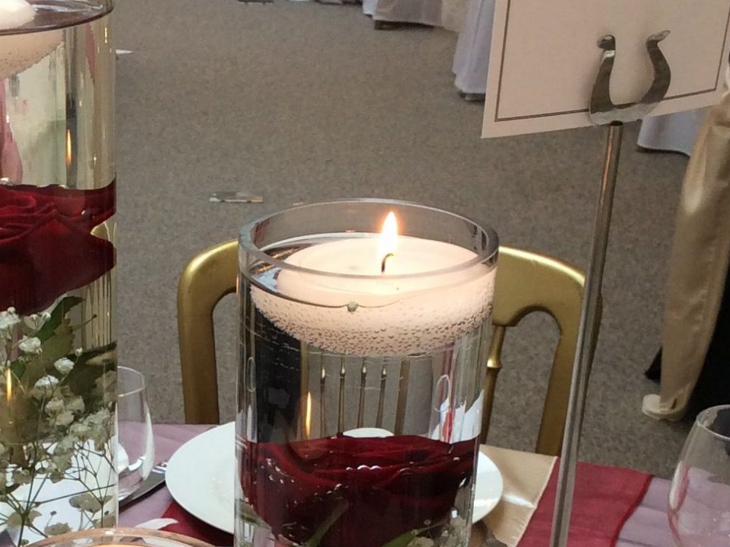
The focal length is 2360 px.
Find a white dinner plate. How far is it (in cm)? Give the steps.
Pixel: (217, 479)
Opposite edges: (166, 475), (501, 487)
Span in the image = sqrt((501 - 166)^2 + (487 - 475)^2) = 335 px
Real span: about 23.0 cm
Distance from the camera = focal length * real span / span in the image = 2360 * 23.0 / 335 = 162.0 cm
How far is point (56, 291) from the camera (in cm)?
108.0
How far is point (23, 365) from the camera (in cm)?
107.7
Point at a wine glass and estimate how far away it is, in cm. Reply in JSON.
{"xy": [728, 543], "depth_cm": 145.4}
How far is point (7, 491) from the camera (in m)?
1.09
